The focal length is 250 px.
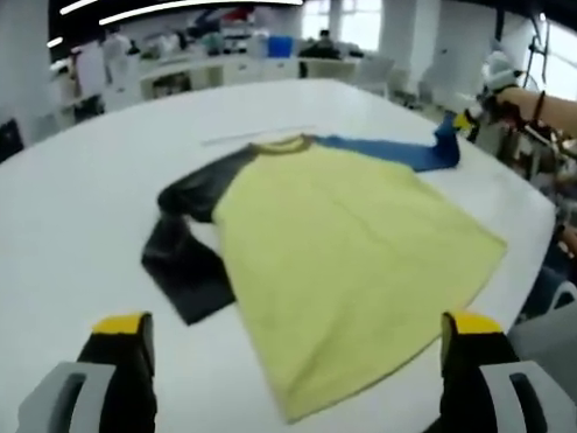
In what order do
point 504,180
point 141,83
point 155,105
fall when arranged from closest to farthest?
point 504,180 → point 155,105 → point 141,83

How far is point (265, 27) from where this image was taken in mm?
4729

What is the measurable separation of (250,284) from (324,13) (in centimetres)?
661.6

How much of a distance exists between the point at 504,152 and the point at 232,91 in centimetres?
196.3

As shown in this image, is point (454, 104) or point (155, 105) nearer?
point (155, 105)

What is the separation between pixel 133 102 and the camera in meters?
1.686

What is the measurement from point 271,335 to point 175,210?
0.208m

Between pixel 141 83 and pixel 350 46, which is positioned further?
pixel 350 46

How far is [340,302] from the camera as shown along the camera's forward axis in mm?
225

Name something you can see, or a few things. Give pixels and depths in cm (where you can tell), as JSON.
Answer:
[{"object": "white table", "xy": [53, 204]}, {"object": "blue sleeve", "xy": [402, 151], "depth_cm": 49.2}, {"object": "yellow shirt", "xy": [343, 252], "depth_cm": 27.3}, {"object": "thin pale strip", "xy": [262, 131], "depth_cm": 53.9}]

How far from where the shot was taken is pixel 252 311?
21.7 cm

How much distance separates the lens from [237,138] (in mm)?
510

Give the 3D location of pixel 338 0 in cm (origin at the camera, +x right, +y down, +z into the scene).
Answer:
(114.0, -506.1, 407.9)

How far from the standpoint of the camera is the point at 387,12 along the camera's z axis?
310.9cm

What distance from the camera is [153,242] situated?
269mm

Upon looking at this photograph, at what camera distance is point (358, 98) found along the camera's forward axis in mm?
844

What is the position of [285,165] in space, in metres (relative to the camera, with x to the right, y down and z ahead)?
(-0.006, -0.086, 0.411)

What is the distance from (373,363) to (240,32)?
6494 millimetres
